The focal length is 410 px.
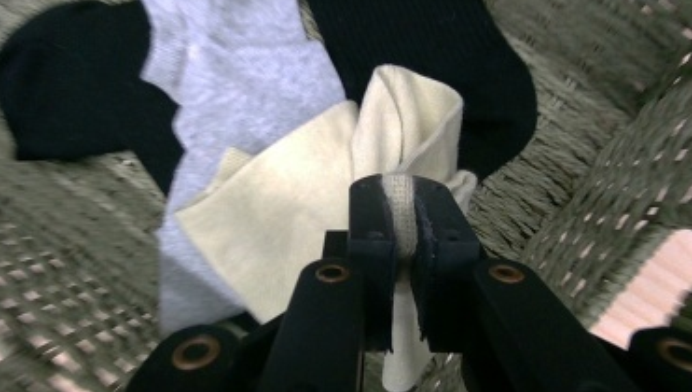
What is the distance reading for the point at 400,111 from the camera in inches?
5.64

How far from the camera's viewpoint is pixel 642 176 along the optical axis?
142mm

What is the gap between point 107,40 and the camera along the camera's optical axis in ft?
0.61

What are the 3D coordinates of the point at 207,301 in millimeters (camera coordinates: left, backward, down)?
(62, -187, 48)

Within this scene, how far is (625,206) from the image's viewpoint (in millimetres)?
142

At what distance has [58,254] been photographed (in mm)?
206

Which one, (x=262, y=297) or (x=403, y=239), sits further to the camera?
(x=262, y=297)

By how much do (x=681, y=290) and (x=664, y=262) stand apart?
0.02m

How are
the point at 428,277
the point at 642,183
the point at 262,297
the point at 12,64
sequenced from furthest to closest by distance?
the point at 12,64 → the point at 262,297 → the point at 642,183 → the point at 428,277

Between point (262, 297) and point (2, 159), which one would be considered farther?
point (2, 159)

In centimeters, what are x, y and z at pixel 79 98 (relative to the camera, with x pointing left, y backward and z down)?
(12.6, -19.3, -4.6)

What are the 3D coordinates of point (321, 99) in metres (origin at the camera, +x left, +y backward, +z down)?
(0.011, -0.182, -0.043)

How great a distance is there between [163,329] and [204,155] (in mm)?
92

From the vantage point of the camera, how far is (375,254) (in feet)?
0.26

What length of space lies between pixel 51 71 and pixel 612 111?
0.868 feet

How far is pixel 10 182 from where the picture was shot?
0.21 m

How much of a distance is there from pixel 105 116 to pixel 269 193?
0.10 metres

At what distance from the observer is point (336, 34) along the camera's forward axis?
0.604 ft

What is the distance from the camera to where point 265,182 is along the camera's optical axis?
0.16 metres

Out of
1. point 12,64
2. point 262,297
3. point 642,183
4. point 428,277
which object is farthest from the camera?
point 12,64

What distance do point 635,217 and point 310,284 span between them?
12.2cm

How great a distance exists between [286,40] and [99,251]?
0.14 meters

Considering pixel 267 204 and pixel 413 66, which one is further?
pixel 413 66
